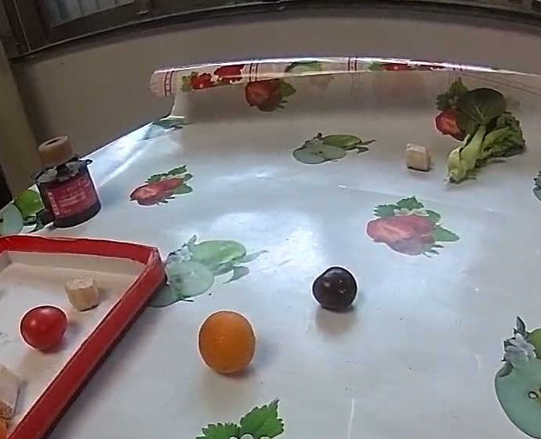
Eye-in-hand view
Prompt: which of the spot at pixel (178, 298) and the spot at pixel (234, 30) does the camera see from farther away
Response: The spot at pixel (234, 30)

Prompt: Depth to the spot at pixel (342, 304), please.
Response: ~30 cm

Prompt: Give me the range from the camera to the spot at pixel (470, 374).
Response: ~25 cm

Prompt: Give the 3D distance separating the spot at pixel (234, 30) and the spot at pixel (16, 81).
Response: ~122 cm

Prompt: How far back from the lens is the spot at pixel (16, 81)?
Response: ~203 cm

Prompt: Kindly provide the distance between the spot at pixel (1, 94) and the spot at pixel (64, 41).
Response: ~35 cm

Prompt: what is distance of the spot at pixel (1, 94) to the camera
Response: ~178 cm

